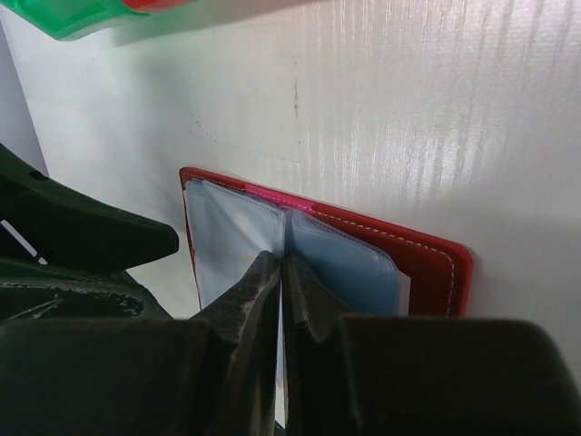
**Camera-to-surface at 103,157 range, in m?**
About 0.318 m.

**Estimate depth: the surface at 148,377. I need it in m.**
About 0.030 m.

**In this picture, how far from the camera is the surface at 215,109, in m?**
Its depth is about 0.167 m.

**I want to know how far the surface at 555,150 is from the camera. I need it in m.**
Estimated at 0.077 m.

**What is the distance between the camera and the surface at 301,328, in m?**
It's 0.071 m away.

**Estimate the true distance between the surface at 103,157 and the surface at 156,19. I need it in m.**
Roughly 0.174 m in a straight line.

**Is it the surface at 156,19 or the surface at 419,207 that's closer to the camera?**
Closer: the surface at 419,207

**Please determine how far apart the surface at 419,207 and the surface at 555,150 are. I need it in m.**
Close to 0.036 m.

